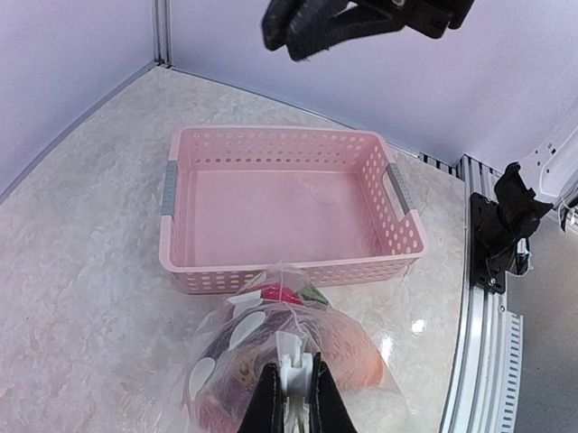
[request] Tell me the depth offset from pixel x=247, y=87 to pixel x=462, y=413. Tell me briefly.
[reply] Roughly -37.0 cm.
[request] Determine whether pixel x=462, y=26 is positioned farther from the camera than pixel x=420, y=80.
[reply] no
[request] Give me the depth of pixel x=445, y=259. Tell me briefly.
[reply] Somewhere near 44.6 cm.
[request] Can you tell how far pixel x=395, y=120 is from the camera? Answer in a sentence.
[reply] Pixel x=395, y=120 sits about 61.8 cm away.
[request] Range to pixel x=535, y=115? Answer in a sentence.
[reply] I'd estimate 48.0 cm.
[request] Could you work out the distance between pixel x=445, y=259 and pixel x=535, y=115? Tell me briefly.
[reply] Around 36.7 cm, point to point.
